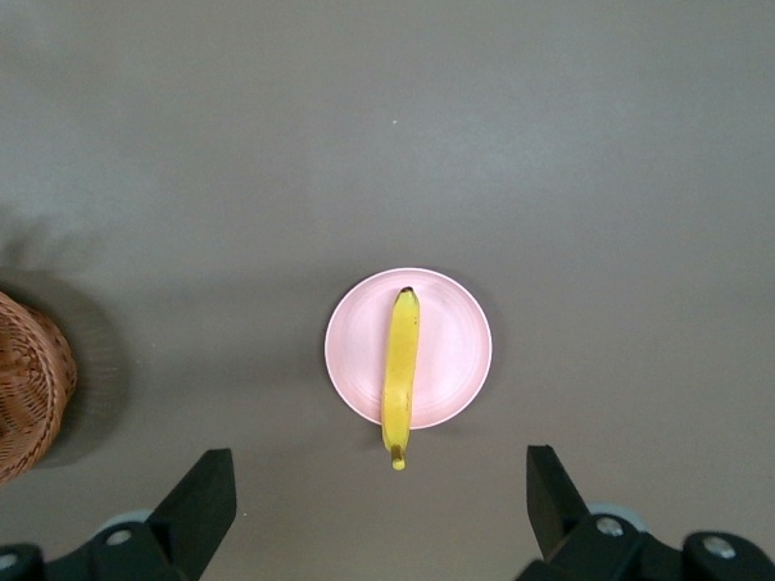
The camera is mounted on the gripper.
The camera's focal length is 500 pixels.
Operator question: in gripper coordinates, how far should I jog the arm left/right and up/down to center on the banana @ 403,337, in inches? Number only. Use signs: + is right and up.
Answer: 0.1, -2.3
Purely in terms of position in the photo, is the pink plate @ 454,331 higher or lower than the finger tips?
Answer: Higher
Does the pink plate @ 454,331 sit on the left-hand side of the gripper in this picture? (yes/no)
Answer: No
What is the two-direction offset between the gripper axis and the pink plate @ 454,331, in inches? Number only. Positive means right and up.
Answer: 2.5, -2.3
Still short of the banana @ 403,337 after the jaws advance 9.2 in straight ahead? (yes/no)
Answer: Yes
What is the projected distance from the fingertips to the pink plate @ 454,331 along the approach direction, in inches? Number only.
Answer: 17.0
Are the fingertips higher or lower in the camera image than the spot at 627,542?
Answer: Higher
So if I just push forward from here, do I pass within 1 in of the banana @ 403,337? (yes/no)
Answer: No
